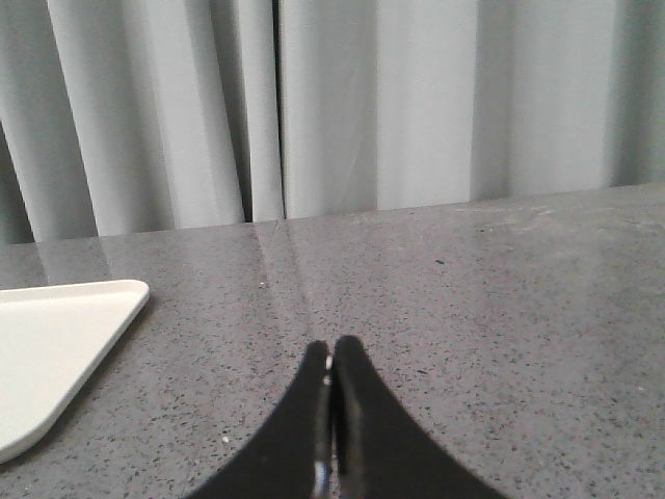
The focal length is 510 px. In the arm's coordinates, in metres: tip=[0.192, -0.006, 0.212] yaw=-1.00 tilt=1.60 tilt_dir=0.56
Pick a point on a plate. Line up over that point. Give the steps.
Plate: pixel (52, 333)
Going straight down, the gripper lands: below the image
Gap right in the image ≈ -0.234 m
Gap up in the image ≈ 0.251 m
Image right, in the arm's axes = (cos(yaw), sin(yaw)) = (cos(-1.00), sin(-1.00)) = (0.540, -0.841)
Image up, in the arm's axes = (-sin(yaw), cos(yaw)) = (0.841, 0.540)
Move = gap right × image right + gap up × image up = -0.234 × (0.540, -0.841) + 0.251 × (0.841, 0.540) = (0.085, 0.332) m
New position = tip + move = (0.192, -0.006) + (0.085, 0.332) = (0.277, 0.326) m
Length of the move = √(0.085² + 0.332²) = 0.343 m
Already lined up (within 0.02 m)? 0.343 ≥ 0.02, so no
